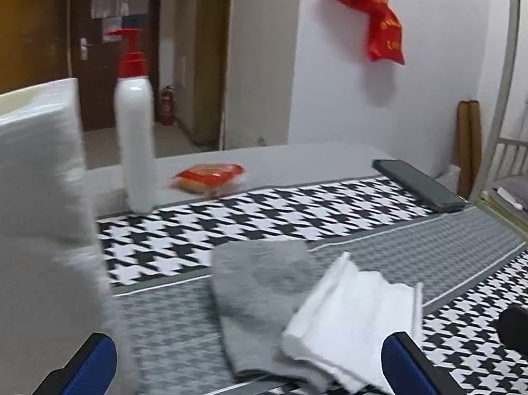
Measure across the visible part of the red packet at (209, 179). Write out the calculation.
Real size: about 7.8 cm
Opposite edges: (174, 179), (236, 179)
Size in the image = 236 - 174 = 62 px
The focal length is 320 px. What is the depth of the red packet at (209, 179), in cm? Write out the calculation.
Depth = focal length * real size / size in the image = 320 * 7.8 / 62 = 40.3 cm
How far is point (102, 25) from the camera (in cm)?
265.5
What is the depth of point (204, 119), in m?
2.67
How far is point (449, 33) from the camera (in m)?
1.35
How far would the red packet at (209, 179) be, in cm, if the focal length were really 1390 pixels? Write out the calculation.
Depth = focal length * real size / size in the image = 1390 * 7.8 / 62 = 174.9 cm
